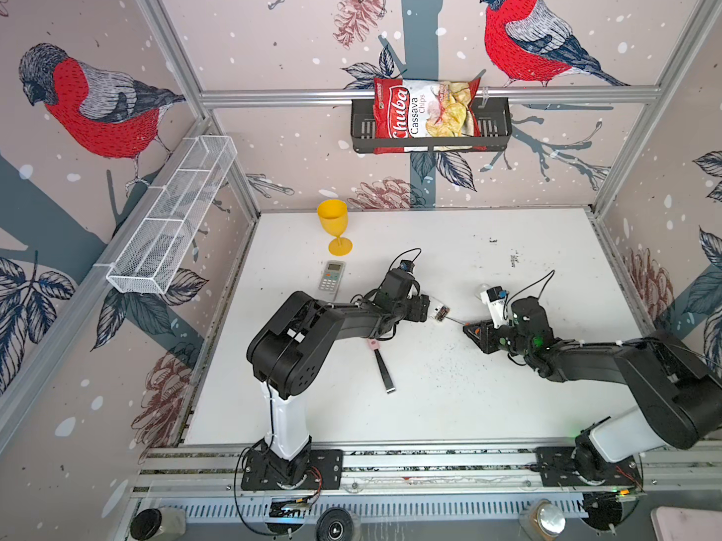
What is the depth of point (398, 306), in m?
0.834
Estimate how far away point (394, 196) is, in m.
1.244
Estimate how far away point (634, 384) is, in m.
0.480
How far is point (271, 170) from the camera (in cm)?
114.4
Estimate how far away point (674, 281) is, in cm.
94.4
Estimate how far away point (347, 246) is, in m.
1.137
